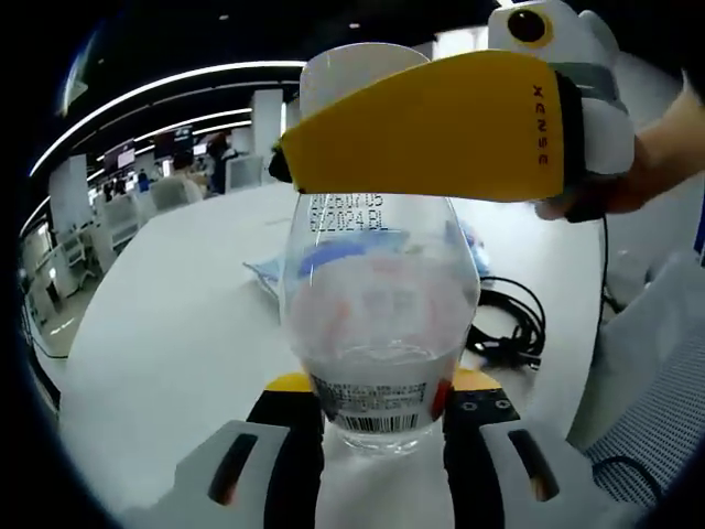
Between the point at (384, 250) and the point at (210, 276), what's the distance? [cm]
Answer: ~32.8 cm
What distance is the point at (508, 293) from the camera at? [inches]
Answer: ~10.4 in
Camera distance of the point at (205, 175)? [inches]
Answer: ~64.9 in
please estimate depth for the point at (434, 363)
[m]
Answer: ~0.064 m
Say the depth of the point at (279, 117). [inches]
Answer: ~171.5 in
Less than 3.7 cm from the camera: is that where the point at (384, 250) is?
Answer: No
